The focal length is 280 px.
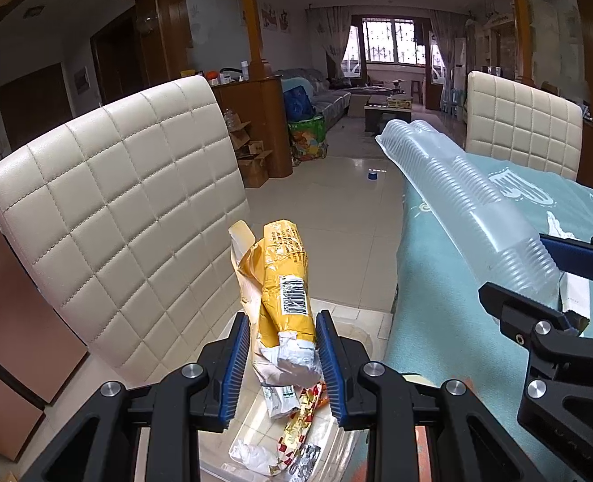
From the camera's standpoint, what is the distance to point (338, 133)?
3319 mm

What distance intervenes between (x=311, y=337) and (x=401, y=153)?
147mm

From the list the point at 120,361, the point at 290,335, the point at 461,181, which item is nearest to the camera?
the point at 290,335

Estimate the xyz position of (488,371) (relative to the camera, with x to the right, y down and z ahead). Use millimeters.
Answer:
(147, 96, 153)

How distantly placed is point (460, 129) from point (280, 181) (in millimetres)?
3258

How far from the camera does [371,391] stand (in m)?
0.069

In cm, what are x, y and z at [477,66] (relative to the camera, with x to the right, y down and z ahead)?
(314.6, -300.2, 325.7)

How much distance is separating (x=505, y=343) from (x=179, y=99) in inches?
19.93

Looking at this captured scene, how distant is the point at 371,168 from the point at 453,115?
3.470 meters

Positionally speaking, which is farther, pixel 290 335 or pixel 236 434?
pixel 236 434

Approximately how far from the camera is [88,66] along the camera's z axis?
209.7 cm

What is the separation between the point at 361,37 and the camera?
4.417 metres

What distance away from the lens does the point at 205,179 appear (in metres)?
0.428

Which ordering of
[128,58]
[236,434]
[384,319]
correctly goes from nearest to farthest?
1. [236,434]
2. [384,319]
3. [128,58]

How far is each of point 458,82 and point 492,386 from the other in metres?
5.755

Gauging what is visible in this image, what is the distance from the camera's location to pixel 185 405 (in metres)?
0.058

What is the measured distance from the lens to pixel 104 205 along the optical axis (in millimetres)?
281

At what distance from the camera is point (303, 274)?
131mm

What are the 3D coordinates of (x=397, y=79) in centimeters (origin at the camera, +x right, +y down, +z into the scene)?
(213.5, -335.4, 476.0)

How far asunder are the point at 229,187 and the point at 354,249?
1.098 m

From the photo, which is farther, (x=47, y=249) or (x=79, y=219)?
(x=79, y=219)

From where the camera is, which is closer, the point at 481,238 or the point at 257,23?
the point at 481,238

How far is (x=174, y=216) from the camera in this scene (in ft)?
1.274
